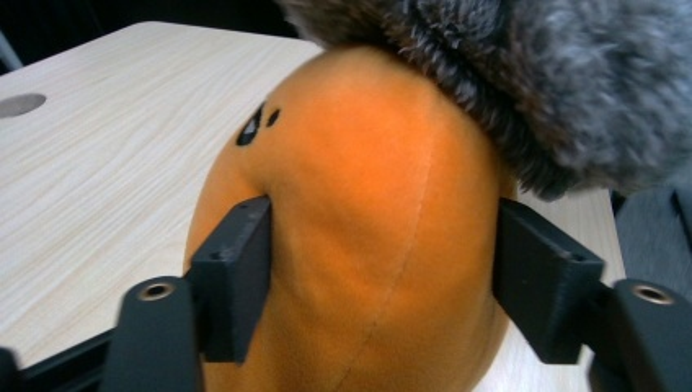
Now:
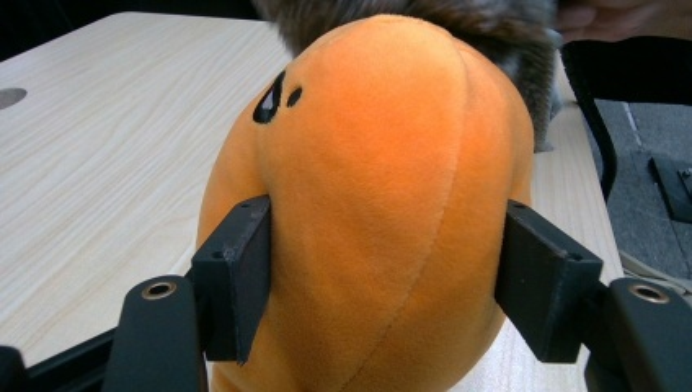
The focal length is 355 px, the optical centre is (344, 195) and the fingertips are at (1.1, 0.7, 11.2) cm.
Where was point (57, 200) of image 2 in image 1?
[62, 213]
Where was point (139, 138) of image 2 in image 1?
[149, 152]
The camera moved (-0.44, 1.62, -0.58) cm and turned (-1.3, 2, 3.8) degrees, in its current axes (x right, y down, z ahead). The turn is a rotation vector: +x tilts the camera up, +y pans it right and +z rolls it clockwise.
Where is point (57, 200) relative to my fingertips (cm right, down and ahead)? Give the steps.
In image 1: (62, 213)
Lens distortion: small
Corrected for the turn = (62, 213) rotated by (1.3, -2, -3.8) degrees = (43, 225)
Parallax in y = 225 - 200 = 25 px
Pixels from centre = 225 - 195 = 30 px
Depth = (focal length * move down - pixels from centre * move ahead) / parallax = (355 * 1.62 - 30 * (-0.58)) / 25 = (575.1 - (-17.4)) / 25 = 592.5 / 25 = 23.7 cm
Right of the camera: about -19.4 cm
Down from the camera: about 0.3 cm
Offset = (right, down, depth) - fingertips = (-19.4, 0.3, 23.7) - (1.1, 0.7, 11.2) = (-20.5, -0.4, 12.5) cm
Between the fingers? no
